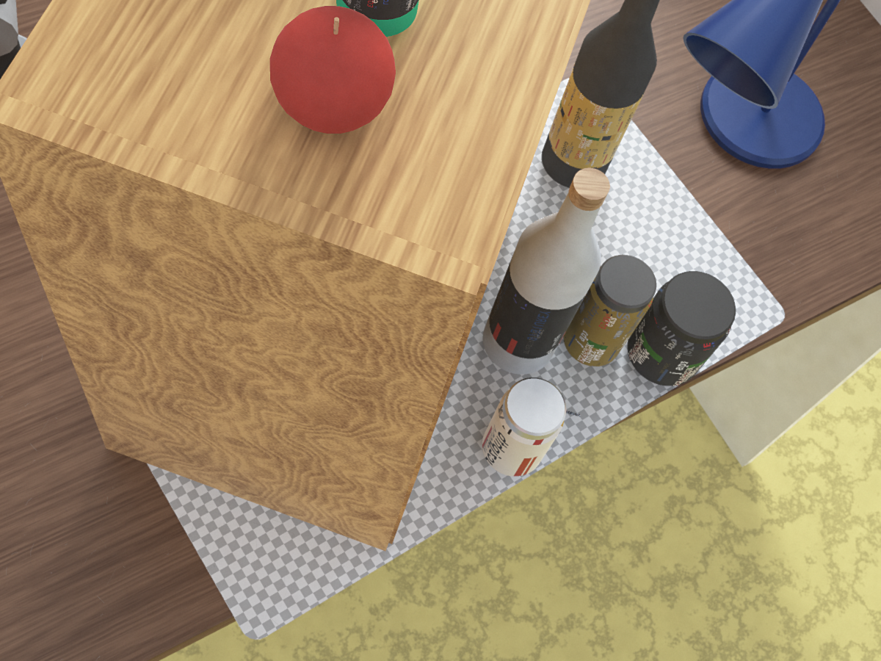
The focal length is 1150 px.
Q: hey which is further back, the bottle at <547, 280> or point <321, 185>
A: the bottle at <547, 280>
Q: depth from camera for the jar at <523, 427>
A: 1020mm
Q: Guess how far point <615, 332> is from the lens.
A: 1104mm
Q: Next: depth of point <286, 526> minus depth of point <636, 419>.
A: -1133mm
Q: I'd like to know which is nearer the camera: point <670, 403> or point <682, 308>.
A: point <682, 308>
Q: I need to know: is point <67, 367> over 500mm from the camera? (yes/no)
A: yes
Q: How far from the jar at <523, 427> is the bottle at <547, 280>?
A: 133mm
